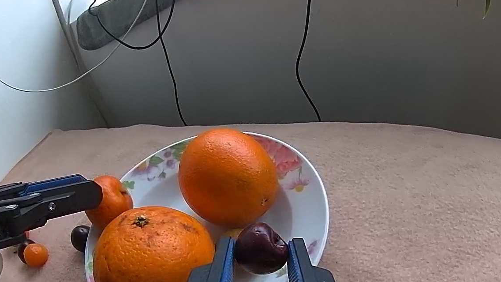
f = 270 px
- how wide would u say the dark plum located at x=262, y=248 is
- approximately 2.4 cm
- Which is the far one, the floral white plate located at x=314, y=203 or the dark plum located at x=262, y=248?
- the floral white plate
- Identify the one closer to the camera: the kumquat located at x=36, y=254 or the oranges located at x=153, y=256.
- the oranges
- what is distance of the tangerine located at x=111, y=201 to the camera
- approximately 17.3 cm
